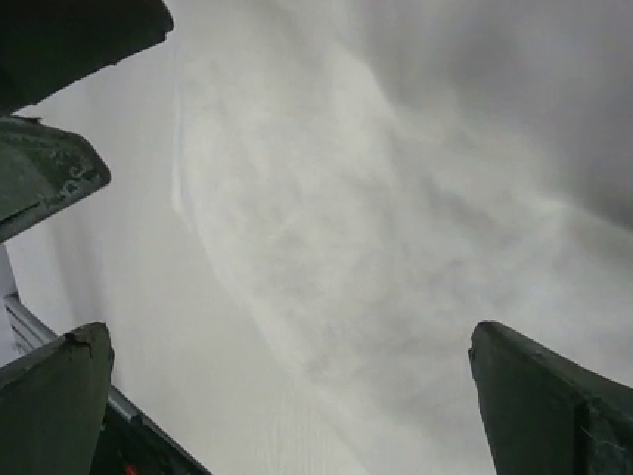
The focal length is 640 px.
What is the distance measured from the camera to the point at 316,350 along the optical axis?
0.328 m

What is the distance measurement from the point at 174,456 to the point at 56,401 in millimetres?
458

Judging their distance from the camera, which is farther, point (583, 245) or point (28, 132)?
point (583, 245)

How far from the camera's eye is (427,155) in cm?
23.9

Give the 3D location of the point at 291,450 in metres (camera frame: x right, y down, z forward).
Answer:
(-0.016, 0.129, 0.381)

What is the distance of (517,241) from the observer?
0.222 meters

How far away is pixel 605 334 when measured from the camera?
0.208 meters

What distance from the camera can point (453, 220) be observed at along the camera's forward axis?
0.239 metres

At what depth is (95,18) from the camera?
0.683 feet

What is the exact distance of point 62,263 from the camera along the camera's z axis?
0.592 m

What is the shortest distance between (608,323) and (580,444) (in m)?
0.127

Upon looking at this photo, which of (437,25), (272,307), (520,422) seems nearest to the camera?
(520,422)

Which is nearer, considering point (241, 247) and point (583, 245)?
point (583, 245)

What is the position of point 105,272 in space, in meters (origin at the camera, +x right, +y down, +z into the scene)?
(-0.173, 0.028, 0.516)

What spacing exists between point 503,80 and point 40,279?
23.06 inches

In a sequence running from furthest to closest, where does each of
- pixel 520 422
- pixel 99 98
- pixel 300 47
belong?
pixel 99 98, pixel 300 47, pixel 520 422

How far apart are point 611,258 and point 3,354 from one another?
840 millimetres

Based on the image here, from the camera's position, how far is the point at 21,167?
5.15 inches

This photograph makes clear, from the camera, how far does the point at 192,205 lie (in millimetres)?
376

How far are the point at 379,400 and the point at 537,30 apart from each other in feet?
0.593

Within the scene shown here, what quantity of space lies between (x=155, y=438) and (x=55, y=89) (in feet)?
1.339

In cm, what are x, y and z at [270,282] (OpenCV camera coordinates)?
(-2.5, 2.4, 34.0)
